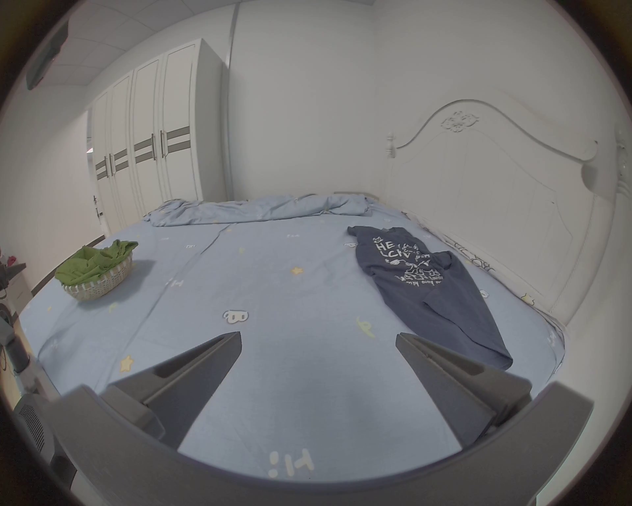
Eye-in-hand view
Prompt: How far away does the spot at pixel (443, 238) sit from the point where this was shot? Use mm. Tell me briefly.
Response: Roughly 663 mm from the viewpoint.

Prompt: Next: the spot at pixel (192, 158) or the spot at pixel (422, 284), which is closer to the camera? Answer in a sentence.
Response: I'd say the spot at pixel (422, 284).

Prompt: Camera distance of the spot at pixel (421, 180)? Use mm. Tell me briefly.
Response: Estimated at 827 mm.

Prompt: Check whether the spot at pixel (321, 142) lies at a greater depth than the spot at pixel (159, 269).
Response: Yes

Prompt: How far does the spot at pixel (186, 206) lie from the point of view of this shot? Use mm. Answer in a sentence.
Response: It's roughly 943 mm from the lens.

